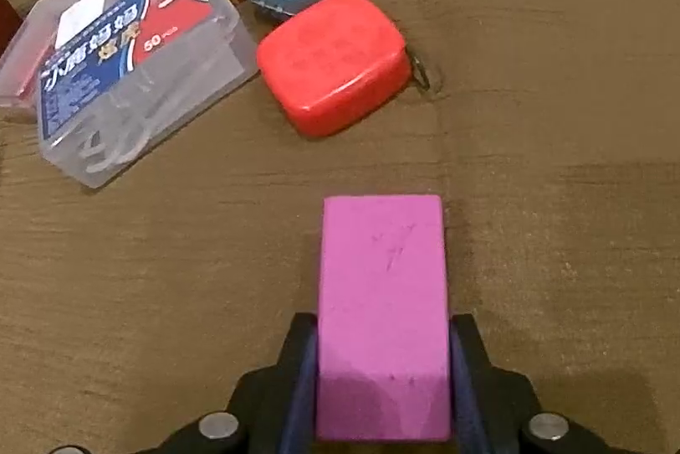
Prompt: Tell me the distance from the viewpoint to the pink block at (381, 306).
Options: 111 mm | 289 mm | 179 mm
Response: 111 mm

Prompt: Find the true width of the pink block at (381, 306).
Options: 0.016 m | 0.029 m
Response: 0.029 m

